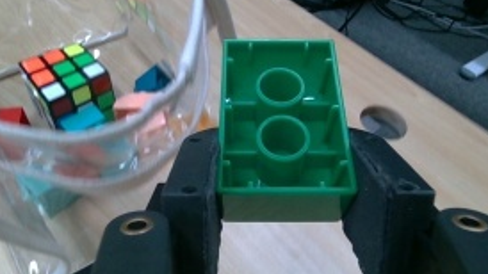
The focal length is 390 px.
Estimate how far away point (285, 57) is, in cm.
9.8
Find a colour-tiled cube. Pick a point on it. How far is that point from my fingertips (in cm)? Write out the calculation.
Where the fingertips would meet: pixel (279, 161), depth: about 11.2 cm
Colour-tiled cube: pixel (66, 77), depth: about 31.7 cm
Forward = object depth - fingertip depth = 31.7 - 11.2 = 20.5 cm
Right of the fingertips: about -15.8 cm
Down from the fingertips: about -5.4 cm
Straight-line distance = sqrt(forward^2 + right^2 + down^2) = sqrt(20.5^2 + (-15.8)^2 + (-5.4)^2) = 26.4 cm
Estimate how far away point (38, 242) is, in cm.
21.2
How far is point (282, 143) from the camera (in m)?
0.091
